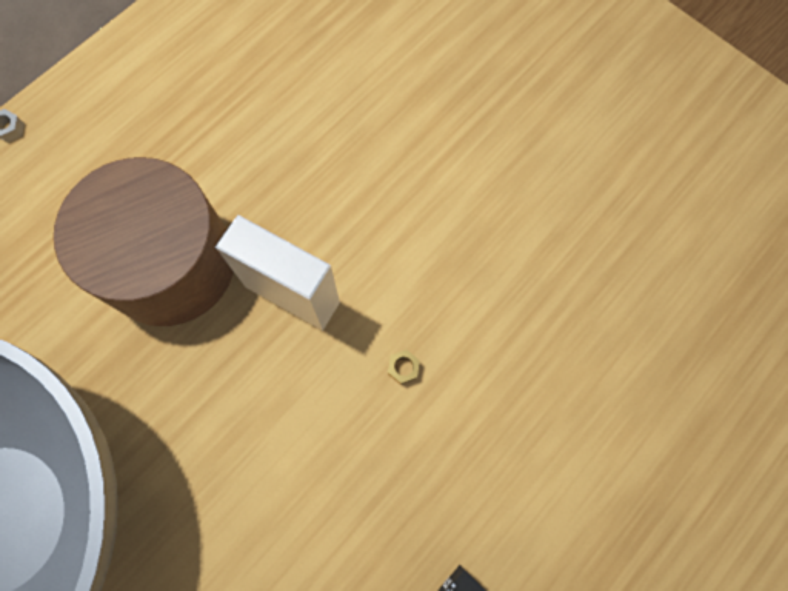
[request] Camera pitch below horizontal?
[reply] ~74°
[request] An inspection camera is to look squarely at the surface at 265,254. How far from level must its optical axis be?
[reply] ~90°
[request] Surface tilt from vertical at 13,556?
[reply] ~90°
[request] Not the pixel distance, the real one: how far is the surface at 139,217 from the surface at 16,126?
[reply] ~109 millimetres
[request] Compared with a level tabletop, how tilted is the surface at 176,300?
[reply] ~90°
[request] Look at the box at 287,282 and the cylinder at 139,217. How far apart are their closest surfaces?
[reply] ~8 millimetres
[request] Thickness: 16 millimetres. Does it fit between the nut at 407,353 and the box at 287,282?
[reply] yes
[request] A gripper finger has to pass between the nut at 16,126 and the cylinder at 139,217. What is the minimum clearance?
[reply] ~70 millimetres
